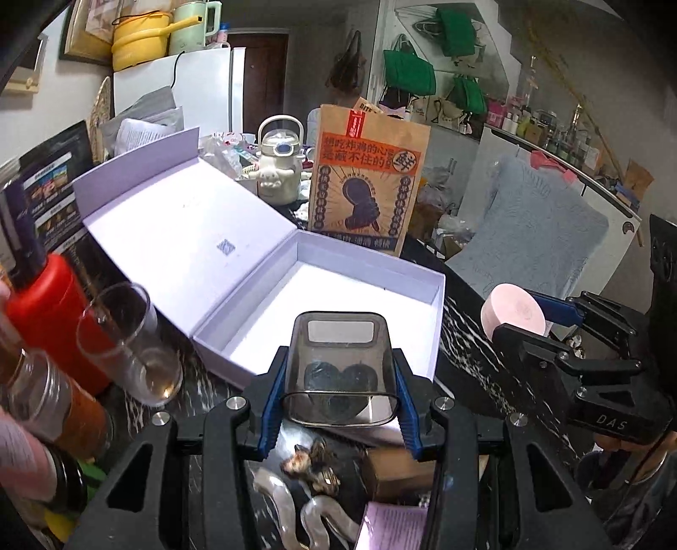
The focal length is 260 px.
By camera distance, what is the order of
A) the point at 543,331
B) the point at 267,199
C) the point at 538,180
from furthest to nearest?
the point at 538,180 → the point at 267,199 → the point at 543,331

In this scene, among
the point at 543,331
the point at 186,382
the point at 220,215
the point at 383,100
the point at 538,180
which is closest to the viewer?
the point at 543,331

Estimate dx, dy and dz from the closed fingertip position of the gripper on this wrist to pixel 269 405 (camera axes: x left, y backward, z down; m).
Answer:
(0.022, 0.053, 0.005)

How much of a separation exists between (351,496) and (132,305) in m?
0.272

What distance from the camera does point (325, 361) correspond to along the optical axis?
95 mm

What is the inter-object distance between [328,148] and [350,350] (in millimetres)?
288

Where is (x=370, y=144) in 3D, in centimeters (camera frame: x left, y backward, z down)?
(-4.3, -30.2, -18.6)

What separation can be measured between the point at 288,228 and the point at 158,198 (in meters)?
0.192

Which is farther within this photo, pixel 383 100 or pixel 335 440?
pixel 383 100

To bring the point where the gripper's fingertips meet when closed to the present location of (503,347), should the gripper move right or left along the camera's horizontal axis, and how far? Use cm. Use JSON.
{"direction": "right", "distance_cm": 9.9}

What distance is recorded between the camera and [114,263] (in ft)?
0.666

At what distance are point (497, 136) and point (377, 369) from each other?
5.926ft

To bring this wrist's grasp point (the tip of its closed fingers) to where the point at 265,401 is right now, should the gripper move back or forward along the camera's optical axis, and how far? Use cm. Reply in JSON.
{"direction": "back", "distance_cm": 5.2}

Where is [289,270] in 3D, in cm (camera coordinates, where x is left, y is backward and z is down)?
(7.1, -38.3, -2.3)

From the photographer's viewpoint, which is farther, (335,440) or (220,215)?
(220,215)

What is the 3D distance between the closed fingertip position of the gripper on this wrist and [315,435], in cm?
13.8

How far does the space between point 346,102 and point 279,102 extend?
1.771 m

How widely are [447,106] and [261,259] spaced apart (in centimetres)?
247.0

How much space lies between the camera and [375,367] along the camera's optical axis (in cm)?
9.5

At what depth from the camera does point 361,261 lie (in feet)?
1.189

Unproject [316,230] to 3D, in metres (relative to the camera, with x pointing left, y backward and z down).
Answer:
(0.032, -0.382, -0.084)

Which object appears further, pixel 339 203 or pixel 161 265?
pixel 339 203

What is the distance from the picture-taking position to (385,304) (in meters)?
0.351

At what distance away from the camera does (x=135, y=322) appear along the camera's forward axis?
205mm

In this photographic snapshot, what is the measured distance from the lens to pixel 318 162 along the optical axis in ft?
1.029

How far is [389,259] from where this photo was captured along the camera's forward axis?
0.344 meters

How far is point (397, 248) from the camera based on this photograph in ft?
1.338
